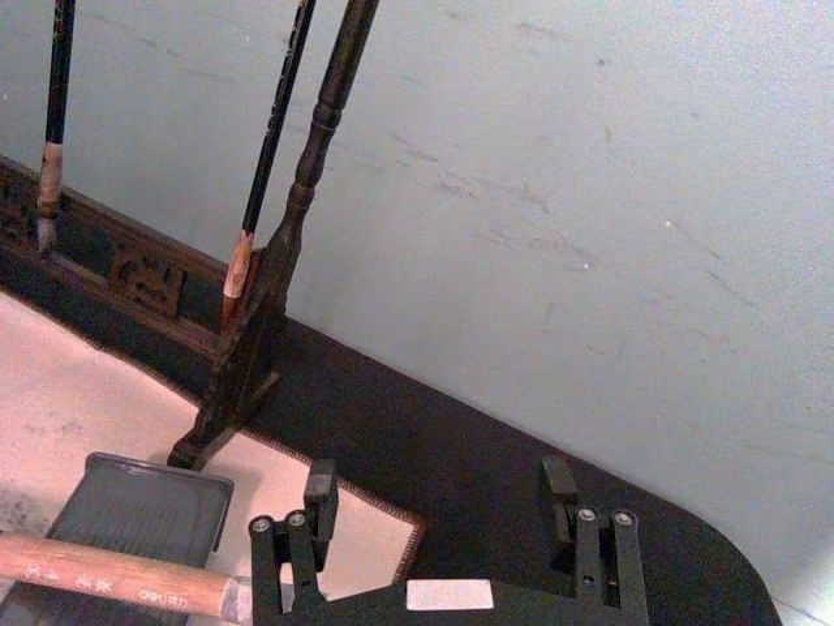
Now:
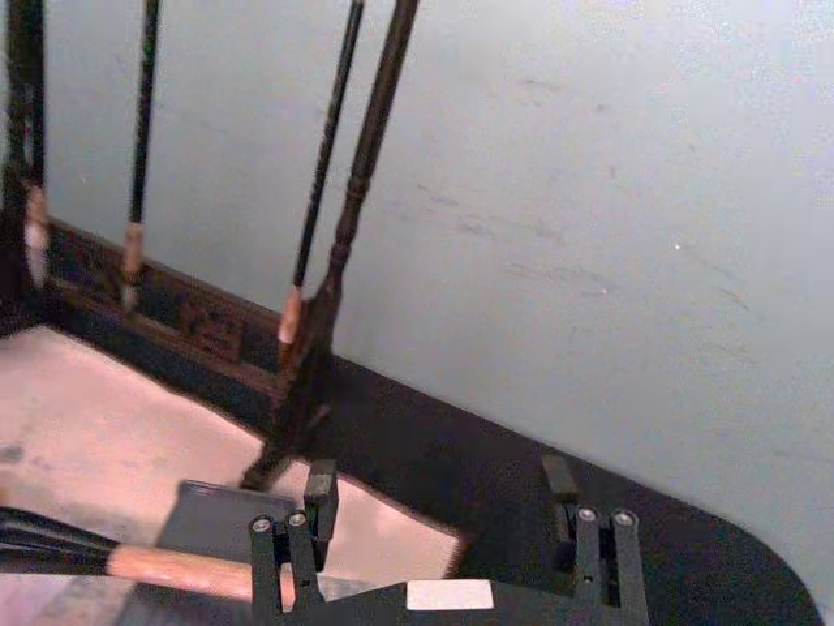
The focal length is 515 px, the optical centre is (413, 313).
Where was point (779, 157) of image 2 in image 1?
[787, 132]
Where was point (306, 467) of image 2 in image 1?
[250, 440]
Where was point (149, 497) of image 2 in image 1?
[54, 471]
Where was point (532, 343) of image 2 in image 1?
[505, 318]
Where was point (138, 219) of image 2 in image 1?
[59, 140]
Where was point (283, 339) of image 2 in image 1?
[228, 293]
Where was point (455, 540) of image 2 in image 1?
[413, 527]
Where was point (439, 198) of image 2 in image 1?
[416, 152]
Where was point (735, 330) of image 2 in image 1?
[719, 316]
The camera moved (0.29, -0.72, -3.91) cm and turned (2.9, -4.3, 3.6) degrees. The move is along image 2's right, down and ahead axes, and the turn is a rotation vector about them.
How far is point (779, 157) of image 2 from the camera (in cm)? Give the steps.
Match in image 1: (787, 132)
Lens distortion: small
Without the rotation = (787, 132) rotated by (-2.9, 4.3, -3.6) degrees = (830, 126)
Parallax in x = 830 - 779 = 51 px
Pixels from centre = 830 - 413 = 417 px
Depth = (focal length * move right - pixels from centre * move ahead) / parallax = (515 * 0.29 - 417 * (-3.91)) / 51 = (149.35 - (-1630.47)) / 51 = 1779.82 / 51 = 34.9 cm
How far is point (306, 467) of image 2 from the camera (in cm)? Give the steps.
Match in image 1: (250, 440)
Lens distortion: small
Without the rotation = (250, 440) rotated by (-2.9, 4.3, -3.6) degrees = (299, 474)
Parallax in x = 299 - 306 = -7 px, too small to triangulate
Depth ~ 36.4 cm
